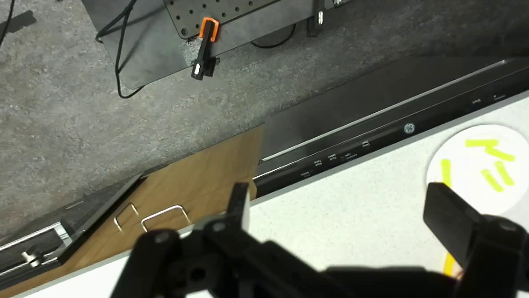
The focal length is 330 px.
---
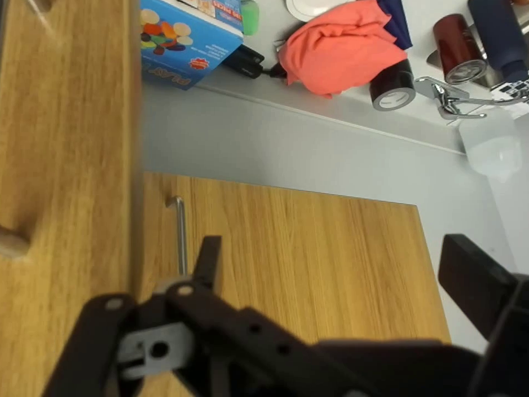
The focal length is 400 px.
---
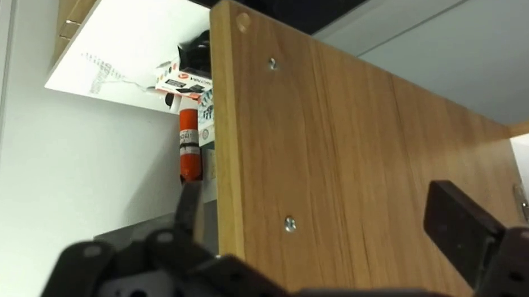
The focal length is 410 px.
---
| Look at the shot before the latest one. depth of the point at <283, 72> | 1033 millimeters. |
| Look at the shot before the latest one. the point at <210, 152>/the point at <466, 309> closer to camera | The point at <466, 309>. |
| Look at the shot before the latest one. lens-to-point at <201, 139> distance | 909 millimeters. |
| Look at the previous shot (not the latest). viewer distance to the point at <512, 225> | 1475 millimeters. |
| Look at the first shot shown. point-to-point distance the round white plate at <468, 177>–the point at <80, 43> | 1372 millimeters. |
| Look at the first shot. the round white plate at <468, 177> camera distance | 535 millimeters. |
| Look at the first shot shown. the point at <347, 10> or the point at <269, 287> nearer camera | The point at <269, 287>. |
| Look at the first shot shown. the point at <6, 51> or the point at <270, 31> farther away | The point at <6, 51>. |
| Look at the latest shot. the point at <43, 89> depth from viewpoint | 1464 millimeters. |
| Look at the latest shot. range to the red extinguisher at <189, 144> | 1440 millimeters. |
